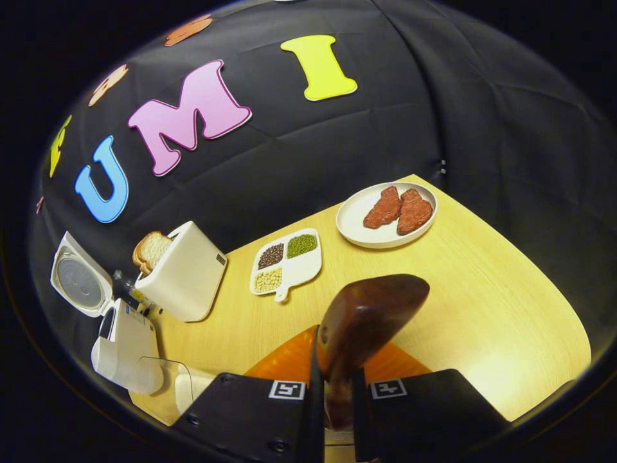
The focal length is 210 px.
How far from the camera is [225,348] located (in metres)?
0.291

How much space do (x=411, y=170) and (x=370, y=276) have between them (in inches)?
21.18

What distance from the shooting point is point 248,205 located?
0.604m

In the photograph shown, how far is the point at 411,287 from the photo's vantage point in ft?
0.195

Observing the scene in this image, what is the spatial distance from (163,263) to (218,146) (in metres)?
0.377

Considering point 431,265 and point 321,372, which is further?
point 431,265

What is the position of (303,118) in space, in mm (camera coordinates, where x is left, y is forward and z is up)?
(25, 497, 362)

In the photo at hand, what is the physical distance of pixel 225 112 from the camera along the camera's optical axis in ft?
1.451

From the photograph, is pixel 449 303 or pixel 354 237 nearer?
pixel 449 303

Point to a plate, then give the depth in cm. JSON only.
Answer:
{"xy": [353, 232], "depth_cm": 38.3}

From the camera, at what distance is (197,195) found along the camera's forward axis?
21.75 inches

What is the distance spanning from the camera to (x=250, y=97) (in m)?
0.435

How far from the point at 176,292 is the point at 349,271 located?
0.340 metres

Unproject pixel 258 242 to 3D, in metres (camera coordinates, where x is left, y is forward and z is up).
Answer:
(0.134, 0.538, -0.031)

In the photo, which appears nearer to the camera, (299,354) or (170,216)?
(299,354)

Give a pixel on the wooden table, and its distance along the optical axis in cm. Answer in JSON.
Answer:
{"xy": [500, 308], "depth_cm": 14.3}

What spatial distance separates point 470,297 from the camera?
182 mm

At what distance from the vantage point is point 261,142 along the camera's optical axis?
0.515m

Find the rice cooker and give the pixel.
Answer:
(125, 340)

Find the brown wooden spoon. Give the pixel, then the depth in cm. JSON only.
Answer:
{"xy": [362, 322], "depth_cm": 5.4}

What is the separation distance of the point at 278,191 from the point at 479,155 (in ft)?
2.182
